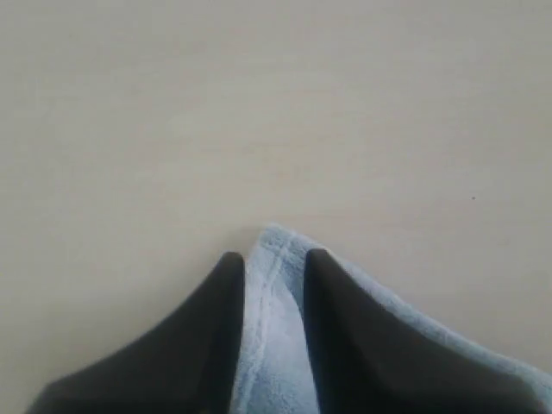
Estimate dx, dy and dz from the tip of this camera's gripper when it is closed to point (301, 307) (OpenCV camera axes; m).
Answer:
(0.015, 0.044, 0.149)

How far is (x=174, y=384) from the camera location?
2.47 inches

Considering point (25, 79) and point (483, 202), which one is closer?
point (483, 202)

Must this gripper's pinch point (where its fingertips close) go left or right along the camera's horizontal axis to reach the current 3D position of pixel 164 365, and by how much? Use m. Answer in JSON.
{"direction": "left", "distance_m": 0.017}

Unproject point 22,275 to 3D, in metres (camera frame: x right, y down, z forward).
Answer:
(-0.193, 0.067, 0.330)

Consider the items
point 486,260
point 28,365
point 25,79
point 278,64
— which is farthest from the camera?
point 25,79

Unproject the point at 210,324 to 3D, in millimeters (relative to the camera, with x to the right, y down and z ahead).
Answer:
(-15, 33, 103)

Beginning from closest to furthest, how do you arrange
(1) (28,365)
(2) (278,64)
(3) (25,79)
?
(1) (28,365)
(2) (278,64)
(3) (25,79)

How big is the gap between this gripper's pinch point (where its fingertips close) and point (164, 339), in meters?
0.053

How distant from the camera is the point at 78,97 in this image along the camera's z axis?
0.394m

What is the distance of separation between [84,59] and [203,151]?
0.565 feet

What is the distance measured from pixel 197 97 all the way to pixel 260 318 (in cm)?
19.6

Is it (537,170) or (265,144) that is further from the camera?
(265,144)

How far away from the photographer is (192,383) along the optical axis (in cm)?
8.0

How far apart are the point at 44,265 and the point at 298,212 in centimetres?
20.0

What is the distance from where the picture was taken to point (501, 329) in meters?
0.252

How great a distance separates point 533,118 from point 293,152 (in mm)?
169

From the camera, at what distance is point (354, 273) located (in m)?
0.100

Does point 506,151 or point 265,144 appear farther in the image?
point 265,144

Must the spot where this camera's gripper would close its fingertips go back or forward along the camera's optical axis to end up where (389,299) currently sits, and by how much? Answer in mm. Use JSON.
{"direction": "back", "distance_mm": 31}

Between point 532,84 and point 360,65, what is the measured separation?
123 mm

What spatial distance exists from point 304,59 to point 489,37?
14.3 cm

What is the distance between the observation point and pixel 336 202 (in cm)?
30.3

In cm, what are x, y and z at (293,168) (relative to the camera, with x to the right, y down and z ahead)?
(1.5, -1.4, 32.0)

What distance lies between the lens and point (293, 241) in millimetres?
295

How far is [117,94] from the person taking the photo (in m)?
0.386

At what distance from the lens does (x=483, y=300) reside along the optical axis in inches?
10.22
